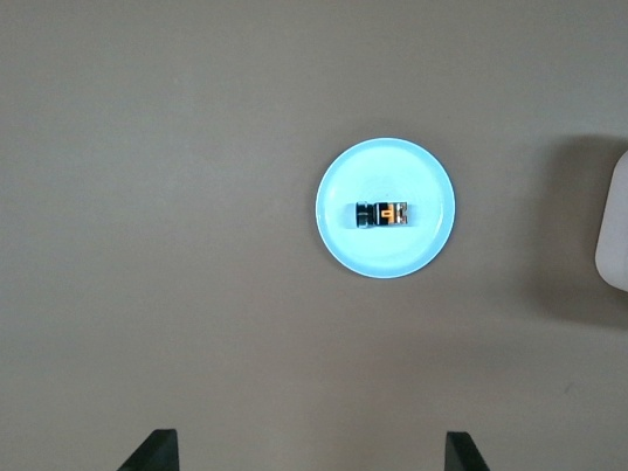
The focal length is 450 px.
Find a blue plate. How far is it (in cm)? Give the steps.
Position in the image: (381, 170)
Edges: (385, 138), (385, 277)
Size in the image = 277 − 138 = 139 px
Actual size ≈ 18.5 cm
Depth = focal length × actual size ÷ size in the image = 450 × 18.5 ÷ 139 = 59.9 cm
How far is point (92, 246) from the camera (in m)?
0.637
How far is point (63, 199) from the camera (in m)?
0.628
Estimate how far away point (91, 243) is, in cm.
63.7
